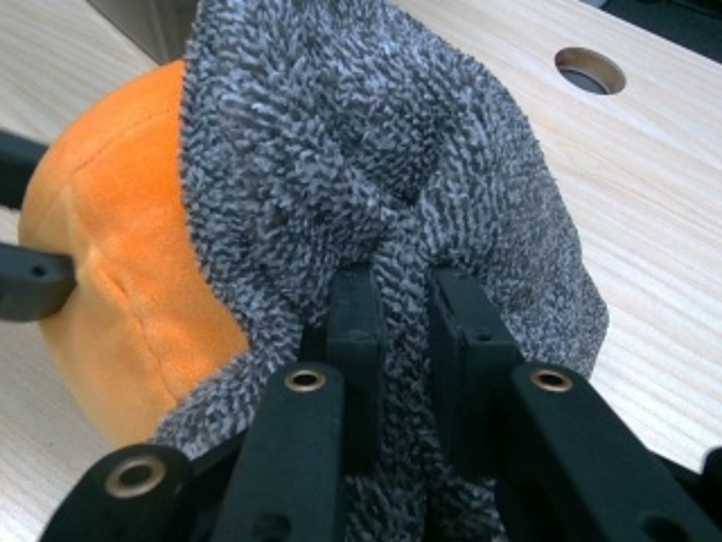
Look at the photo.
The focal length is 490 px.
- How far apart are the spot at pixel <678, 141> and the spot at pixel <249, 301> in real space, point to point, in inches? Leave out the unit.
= 12.5
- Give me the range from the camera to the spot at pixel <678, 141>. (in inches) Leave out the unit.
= 12.1
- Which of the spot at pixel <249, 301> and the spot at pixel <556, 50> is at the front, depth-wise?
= spot at pixel <249, 301>
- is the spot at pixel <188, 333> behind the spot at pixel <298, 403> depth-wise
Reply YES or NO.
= YES.
